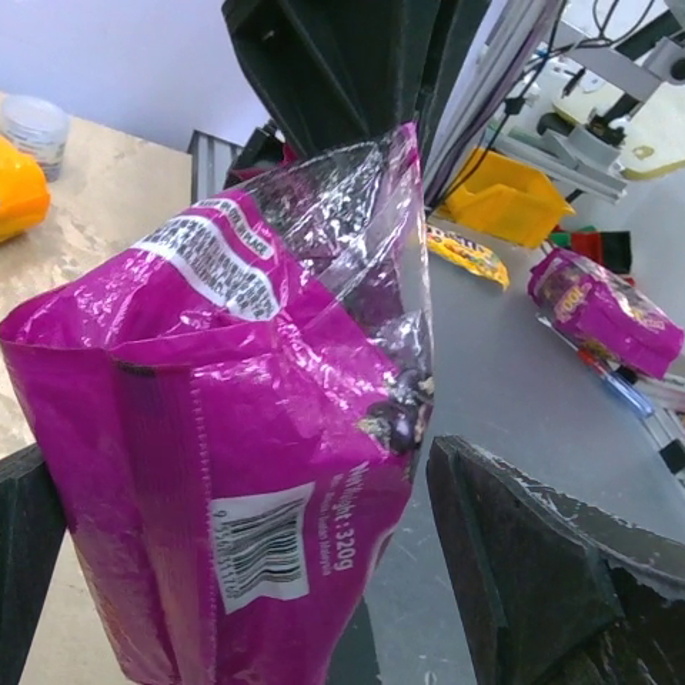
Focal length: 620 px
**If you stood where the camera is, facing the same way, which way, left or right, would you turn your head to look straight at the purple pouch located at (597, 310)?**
Right

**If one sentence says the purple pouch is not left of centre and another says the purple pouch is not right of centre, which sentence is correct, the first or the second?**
The first

